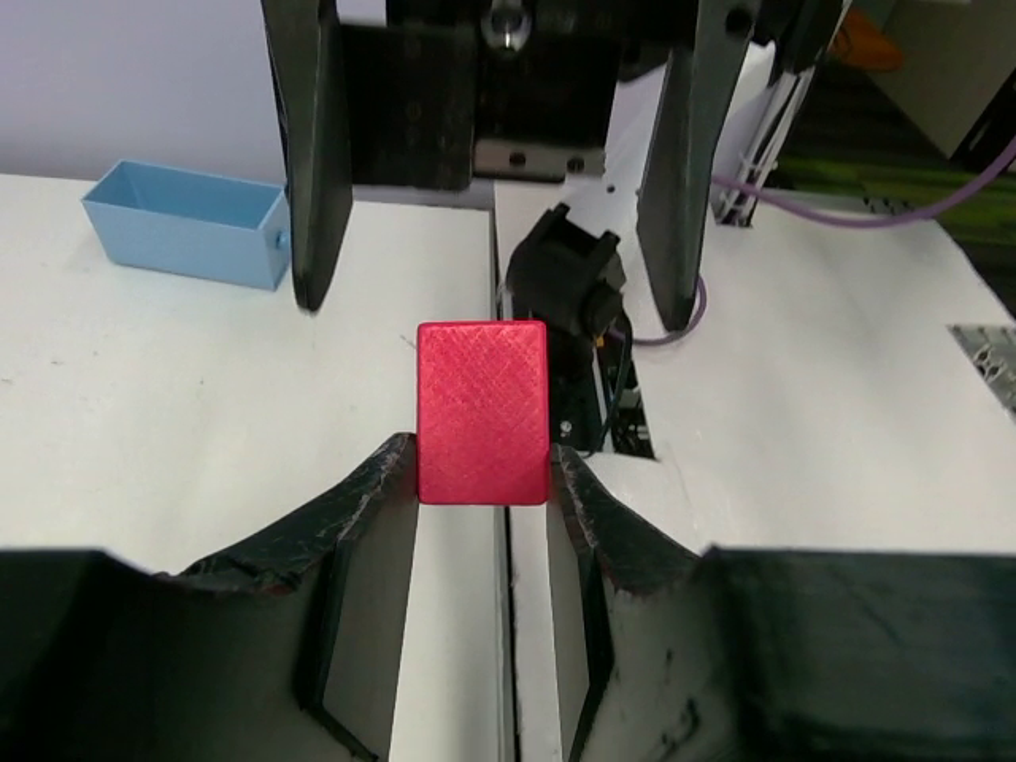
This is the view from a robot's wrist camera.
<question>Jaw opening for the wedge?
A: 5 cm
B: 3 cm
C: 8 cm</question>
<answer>B</answer>
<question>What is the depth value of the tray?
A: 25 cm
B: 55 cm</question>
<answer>B</answer>
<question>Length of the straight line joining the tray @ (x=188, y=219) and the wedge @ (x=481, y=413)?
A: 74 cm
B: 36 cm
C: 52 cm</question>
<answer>C</answer>
